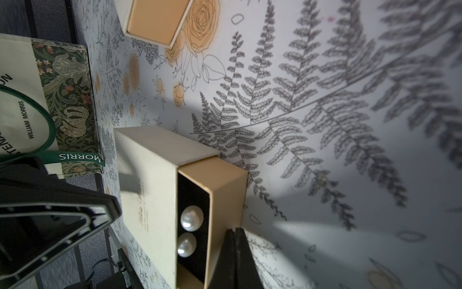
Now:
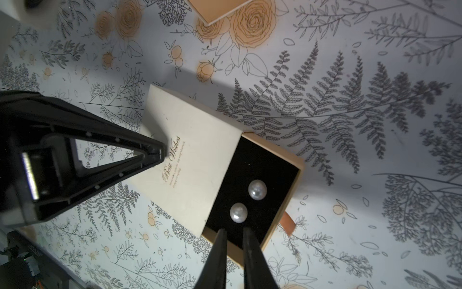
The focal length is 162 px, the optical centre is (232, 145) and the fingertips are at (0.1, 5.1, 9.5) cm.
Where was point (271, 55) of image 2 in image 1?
[223, 46]
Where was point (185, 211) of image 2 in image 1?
[159, 259]
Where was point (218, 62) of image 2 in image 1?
[185, 79]
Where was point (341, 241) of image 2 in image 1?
out of view
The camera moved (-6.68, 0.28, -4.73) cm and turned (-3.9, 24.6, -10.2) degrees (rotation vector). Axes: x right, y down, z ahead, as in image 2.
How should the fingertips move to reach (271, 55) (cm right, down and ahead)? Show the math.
Match in image 1: (223, 46)
Lens distortion: small
With the camera's turn undone = (223, 46) rotated by (3.9, -24.6, 10.2) degrees = (168, 12)
Parallax in x = 168 - 271 = -103 px
Pixels from centre = 168 - 232 = -64 px
Depth = (focal length * move right - pixels from centre * move ahead) / parallax = (162 * (-6.68) - (-64) * (-4.73)) / (-103) = (-1082.16 - 302.72) / (-103) = -1384.88 / (-103) = 13.4 cm
Right of the camera ≈ 3.2 cm
Down from the camera ≈ -7.0 cm
Offset = (right, down, depth) - fingertips = (3.2, -7.0, 13.4) - (0.1, 5.1, 9.5) = (3.1, -12.1, 3.9) cm
If I closed now, would that point be between the fingertips? no
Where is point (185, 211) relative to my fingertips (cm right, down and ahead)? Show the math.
Match in image 1: (159, 259)
Lens distortion: small
With the camera's turn undone = (159, 259) rotated by (3.9, -24.6, 10.2) degrees = (25, 259)
Parallax in x = 25 - 185 = -160 px
Pixels from centre = 25 - 232 = -207 px
Depth = (focal length * move right - pixels from centre * move ahead) / parallax = (162 * (-6.68) - (-207) * (-4.73)) / (-160) = (-1082.16 - 979.11) / (-160) = -2061.27 / (-160) = 12.9 cm
Right of the camera ≈ -3.8 cm
Down from the camera ≈ 4.8 cm
Offset = (right, down, depth) - fingertips = (-3.8, 4.8, 12.9) - (0.1, 5.1, 9.5) = (-3.9, -0.3, 3.4) cm
If I closed now, would that point be between the fingertips? no
